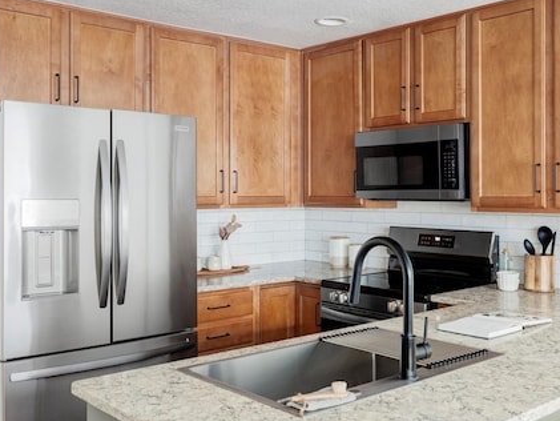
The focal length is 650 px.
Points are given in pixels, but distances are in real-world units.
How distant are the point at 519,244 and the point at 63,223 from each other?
2228 mm

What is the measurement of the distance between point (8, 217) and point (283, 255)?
7.17 feet

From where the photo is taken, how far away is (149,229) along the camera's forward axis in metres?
3.03

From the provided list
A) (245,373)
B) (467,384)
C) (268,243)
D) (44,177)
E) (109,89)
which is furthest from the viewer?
(268,243)

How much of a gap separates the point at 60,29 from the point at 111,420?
217cm

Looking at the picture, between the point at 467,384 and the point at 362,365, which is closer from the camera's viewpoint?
the point at 467,384

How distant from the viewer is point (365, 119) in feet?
12.4

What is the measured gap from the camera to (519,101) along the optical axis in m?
2.98

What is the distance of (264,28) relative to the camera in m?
3.65

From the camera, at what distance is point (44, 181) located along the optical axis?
273cm

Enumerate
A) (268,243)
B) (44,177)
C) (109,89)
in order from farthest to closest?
(268,243) > (109,89) > (44,177)

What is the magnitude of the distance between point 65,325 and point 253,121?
5.72ft

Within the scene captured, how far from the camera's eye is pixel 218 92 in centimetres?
382

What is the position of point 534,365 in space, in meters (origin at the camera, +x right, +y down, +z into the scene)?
(0.72, 0.44, 1.81)

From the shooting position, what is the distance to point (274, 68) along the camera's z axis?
4.08 metres

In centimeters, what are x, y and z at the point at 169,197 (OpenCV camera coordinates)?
(-52, -6, 310)

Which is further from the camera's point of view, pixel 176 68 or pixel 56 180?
pixel 176 68

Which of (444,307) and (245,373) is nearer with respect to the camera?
(245,373)

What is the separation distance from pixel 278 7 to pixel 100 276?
60.6 inches

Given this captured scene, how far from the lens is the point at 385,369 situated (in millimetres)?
2015

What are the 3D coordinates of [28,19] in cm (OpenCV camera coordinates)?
(-118, -90, 312)

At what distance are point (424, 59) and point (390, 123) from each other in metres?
0.41

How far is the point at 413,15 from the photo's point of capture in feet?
10.8
